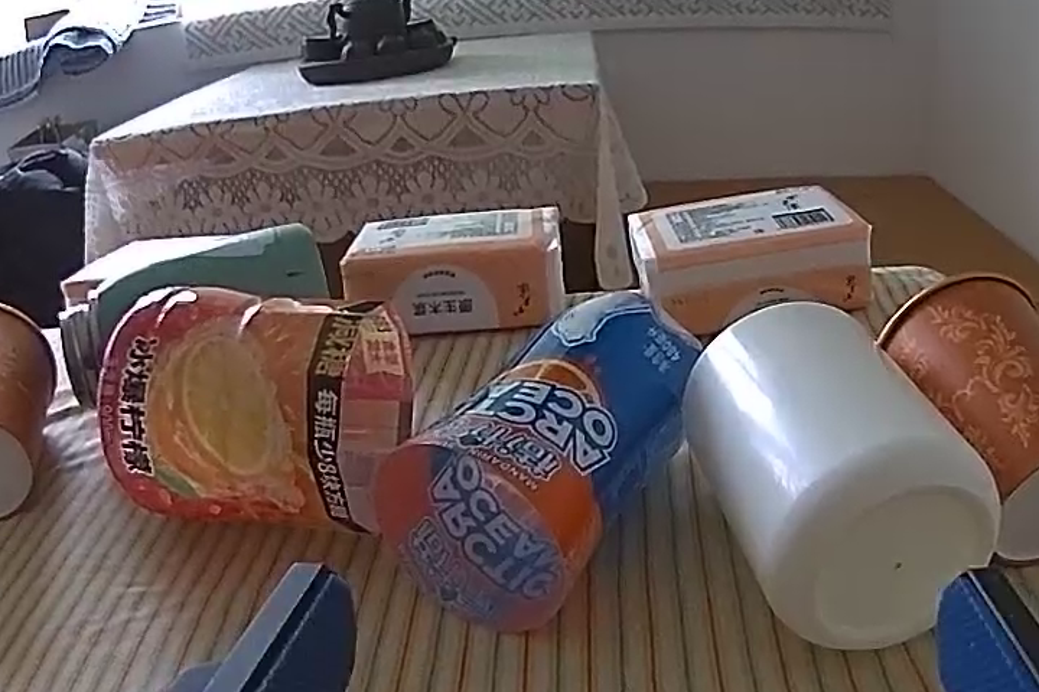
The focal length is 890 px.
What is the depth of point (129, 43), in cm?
164.0
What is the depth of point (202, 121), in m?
1.067
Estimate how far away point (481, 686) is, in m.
0.240
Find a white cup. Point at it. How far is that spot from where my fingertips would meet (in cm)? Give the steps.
Where the fingertips would meet: pixel (649, 577), depth ≈ 12.9 cm
White cup: pixel (857, 505), depth ≈ 22.1 cm
Ahead = object depth - fingertip depth = 22.1 - 12.9 = 9.2 cm
Right of the fingertips ≈ 5.4 cm
Down from the fingertips ≈ 0.8 cm
Total distance = √(ahead² + right² + down²) = √(9.2² + 5.4² + 0.8²) = 10.7 cm
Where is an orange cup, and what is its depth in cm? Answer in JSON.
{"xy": [970, 342], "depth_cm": 29.0}
